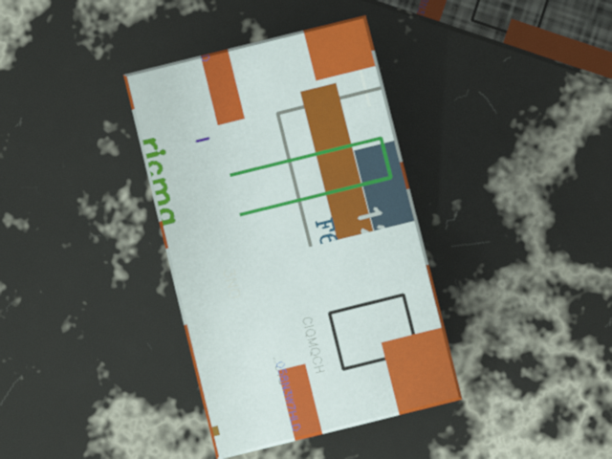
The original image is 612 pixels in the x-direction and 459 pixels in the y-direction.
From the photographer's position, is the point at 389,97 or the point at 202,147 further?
the point at 389,97

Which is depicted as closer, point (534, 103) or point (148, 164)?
point (148, 164)

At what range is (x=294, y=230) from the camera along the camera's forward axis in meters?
0.492

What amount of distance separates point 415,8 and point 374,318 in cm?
104.2

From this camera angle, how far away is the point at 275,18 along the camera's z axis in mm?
647

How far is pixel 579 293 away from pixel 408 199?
16.2 centimetres

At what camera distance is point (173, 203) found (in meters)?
0.493

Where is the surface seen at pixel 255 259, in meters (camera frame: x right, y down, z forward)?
(-0.012, 0.007, 0.491)

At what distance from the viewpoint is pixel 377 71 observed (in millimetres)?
495

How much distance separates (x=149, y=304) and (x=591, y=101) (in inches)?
6.20

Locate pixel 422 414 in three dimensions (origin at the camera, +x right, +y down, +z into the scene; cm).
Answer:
(3.7, 5.9, 63.6)

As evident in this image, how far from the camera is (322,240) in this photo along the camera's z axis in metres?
0.492

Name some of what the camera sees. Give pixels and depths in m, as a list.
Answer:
- box (292, 237): 0.492 m

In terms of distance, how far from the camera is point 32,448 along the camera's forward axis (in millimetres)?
636

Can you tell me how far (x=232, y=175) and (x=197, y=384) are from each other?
0.159m

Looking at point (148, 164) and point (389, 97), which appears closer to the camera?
point (148, 164)

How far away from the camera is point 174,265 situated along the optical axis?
1.613ft

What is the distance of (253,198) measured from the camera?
493 mm
